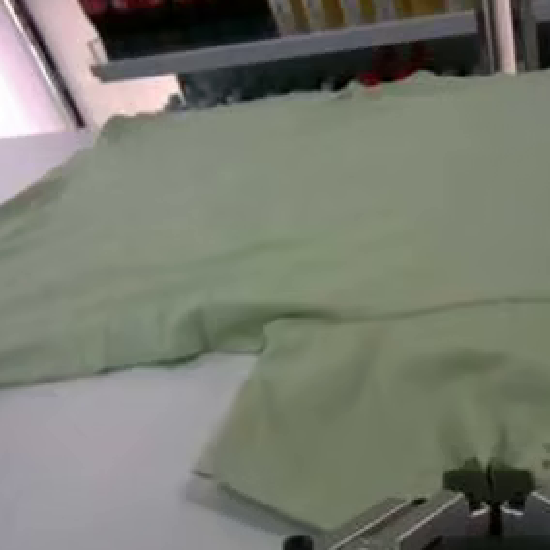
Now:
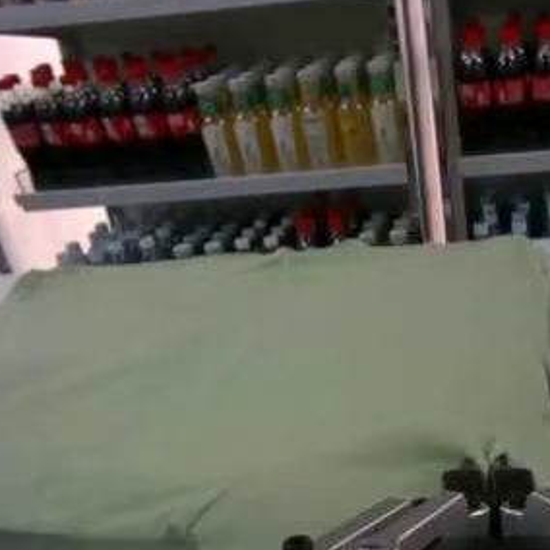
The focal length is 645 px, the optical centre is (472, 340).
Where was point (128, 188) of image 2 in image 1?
[197, 53]
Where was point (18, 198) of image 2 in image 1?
[94, 69]
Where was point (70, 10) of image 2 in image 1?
out of view
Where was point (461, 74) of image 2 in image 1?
out of view
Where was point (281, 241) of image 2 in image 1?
hidden
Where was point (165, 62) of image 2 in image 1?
out of view
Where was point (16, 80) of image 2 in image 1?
out of view
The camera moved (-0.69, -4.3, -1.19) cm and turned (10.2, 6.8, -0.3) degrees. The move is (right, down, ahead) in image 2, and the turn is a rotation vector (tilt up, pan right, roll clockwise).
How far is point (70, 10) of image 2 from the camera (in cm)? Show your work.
Match in image 1: out of view, so can't triangulate
Depth by eye ≈ 123.7 cm
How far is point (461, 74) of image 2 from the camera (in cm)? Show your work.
Match in image 1: out of view, so can't triangulate
Depth by eye ≈ 126.3 cm
